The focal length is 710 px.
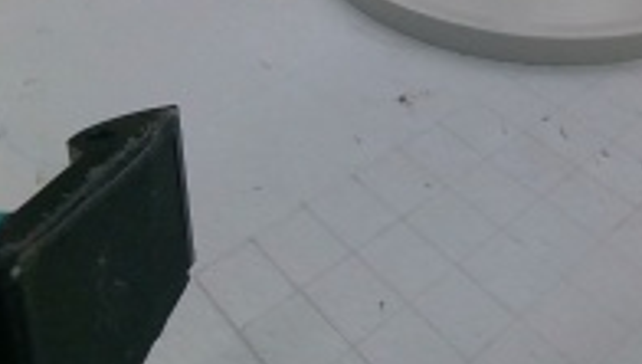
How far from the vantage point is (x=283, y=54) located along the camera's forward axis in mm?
286

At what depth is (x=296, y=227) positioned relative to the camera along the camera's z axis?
0.735 ft

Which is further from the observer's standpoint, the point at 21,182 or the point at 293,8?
the point at 293,8

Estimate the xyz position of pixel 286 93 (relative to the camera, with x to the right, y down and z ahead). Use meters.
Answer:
(-0.012, -0.033, 0.269)

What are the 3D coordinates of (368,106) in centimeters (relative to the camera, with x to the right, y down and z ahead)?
(1.8, -2.8, 26.1)

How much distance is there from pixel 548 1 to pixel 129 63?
0.171 metres

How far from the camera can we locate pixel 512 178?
0.759 ft

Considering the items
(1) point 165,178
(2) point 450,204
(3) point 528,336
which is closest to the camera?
(1) point 165,178

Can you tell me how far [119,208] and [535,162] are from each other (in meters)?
0.182

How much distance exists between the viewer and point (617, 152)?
0.778 feet

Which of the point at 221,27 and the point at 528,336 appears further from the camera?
the point at 221,27

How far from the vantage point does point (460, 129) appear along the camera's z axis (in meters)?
0.250

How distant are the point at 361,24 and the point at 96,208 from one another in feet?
0.775

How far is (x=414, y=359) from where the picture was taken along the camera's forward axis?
0.190 metres

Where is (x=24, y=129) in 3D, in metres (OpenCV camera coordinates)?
(-0.102, -0.019, 0.263)

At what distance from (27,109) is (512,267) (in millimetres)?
181

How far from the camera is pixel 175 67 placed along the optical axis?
28.4cm

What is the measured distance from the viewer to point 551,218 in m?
0.219

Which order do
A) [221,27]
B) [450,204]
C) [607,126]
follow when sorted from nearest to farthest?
[450,204] < [607,126] < [221,27]

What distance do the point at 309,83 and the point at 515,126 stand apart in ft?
0.261

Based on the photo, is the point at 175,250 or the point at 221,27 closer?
the point at 175,250

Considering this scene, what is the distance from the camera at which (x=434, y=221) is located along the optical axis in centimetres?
22.1

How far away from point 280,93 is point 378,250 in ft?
0.271
